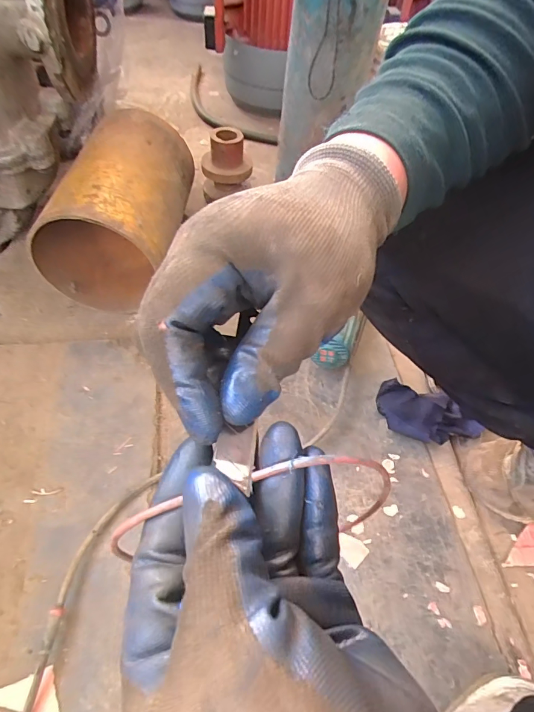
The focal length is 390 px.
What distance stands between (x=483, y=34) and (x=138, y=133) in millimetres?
642

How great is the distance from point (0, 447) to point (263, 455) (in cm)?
56.2

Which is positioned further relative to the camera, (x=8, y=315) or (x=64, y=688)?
(x=8, y=315)

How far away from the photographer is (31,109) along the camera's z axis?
62.1cm

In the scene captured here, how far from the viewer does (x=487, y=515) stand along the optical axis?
0.57m

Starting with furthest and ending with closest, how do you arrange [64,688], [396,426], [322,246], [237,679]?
[396,426] > [64,688] > [322,246] > [237,679]

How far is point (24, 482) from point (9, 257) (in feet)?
1.63

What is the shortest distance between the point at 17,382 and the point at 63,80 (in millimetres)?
442

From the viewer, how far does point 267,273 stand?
172 mm

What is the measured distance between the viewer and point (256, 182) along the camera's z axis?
105.6cm

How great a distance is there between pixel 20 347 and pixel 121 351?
17.5 cm

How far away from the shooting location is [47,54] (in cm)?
48.1

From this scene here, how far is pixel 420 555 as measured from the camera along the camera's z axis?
51.5 centimetres

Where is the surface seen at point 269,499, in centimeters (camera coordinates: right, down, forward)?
(0.1, 6.2, 16.8)

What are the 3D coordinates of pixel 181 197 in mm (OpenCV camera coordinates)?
(-165, -307, 754)

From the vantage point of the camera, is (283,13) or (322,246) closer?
(322,246)

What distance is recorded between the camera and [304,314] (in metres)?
0.17

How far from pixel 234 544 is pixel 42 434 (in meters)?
0.56

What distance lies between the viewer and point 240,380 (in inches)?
6.70

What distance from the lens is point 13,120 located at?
1.905ft

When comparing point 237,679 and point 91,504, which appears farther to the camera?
point 91,504

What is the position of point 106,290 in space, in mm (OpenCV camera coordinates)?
(-322, -132, 784)

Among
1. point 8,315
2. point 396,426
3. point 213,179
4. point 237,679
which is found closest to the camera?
point 237,679
